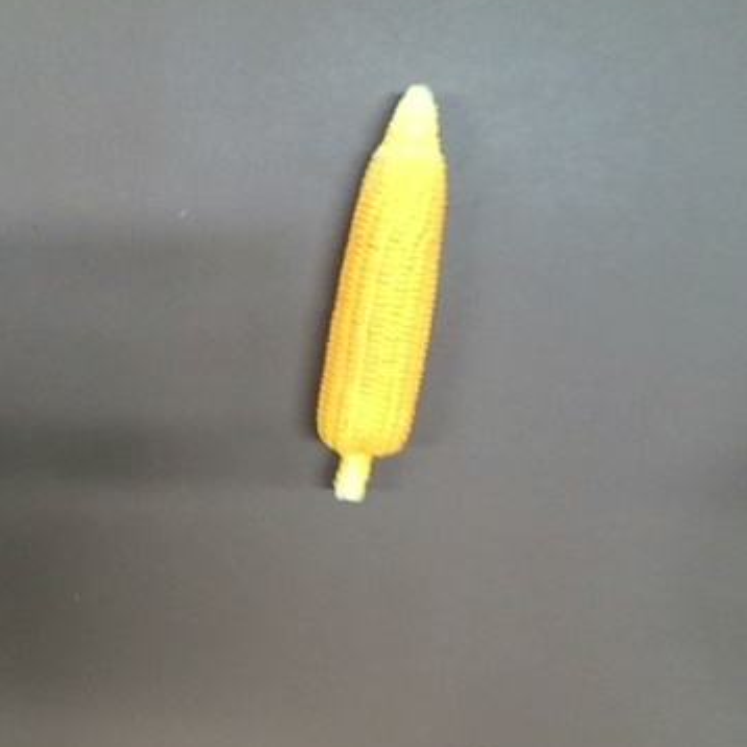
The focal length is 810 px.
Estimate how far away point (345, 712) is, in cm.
52.2
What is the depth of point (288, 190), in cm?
41.6
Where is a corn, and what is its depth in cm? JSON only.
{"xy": [387, 291], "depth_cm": 38.7}
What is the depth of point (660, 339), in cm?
43.1
